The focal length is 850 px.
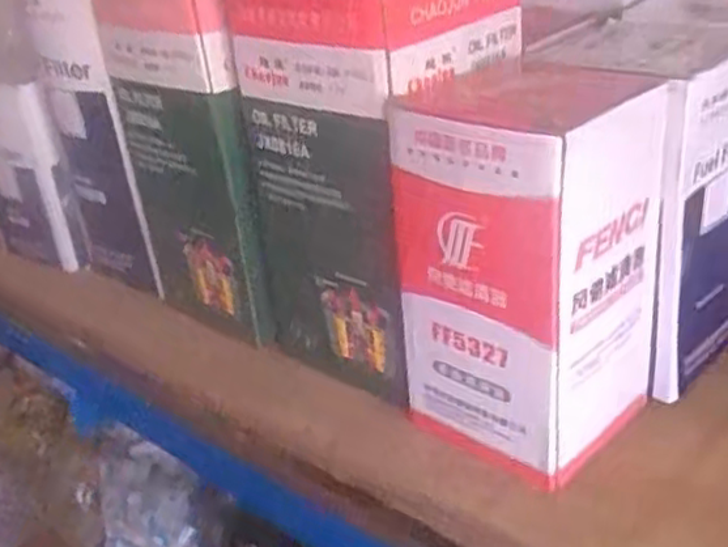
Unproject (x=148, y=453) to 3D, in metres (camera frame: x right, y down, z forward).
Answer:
(-0.269, 0.224, 1.070)

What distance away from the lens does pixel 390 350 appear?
41.0 cm

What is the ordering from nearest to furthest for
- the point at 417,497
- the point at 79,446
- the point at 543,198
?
the point at 543,198, the point at 417,497, the point at 79,446

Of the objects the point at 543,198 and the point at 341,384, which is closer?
the point at 543,198

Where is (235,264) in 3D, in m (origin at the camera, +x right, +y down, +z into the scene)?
(-0.070, -0.005, 0.467)

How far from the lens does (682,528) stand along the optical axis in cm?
33.9

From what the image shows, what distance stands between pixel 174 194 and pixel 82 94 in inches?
3.47

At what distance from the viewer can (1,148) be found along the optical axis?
1.913 ft

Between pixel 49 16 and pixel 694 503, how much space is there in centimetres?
42.6

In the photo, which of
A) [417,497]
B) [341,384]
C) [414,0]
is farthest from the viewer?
[341,384]

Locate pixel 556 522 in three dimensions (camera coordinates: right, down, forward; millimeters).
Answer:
(78, 101, 346)

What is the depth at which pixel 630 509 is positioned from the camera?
0.349m

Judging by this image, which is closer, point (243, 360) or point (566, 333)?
point (566, 333)

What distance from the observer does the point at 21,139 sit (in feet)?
1.868

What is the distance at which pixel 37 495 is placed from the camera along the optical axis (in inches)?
43.44

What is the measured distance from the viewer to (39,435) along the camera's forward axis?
1094mm

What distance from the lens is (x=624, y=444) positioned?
15.07 inches

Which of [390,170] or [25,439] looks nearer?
[390,170]

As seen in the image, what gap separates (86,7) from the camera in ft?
1.562

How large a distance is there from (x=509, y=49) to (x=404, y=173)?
100mm

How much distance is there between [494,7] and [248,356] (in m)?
0.229

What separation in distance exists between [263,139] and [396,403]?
14.5 centimetres

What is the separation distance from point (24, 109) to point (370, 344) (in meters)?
0.296
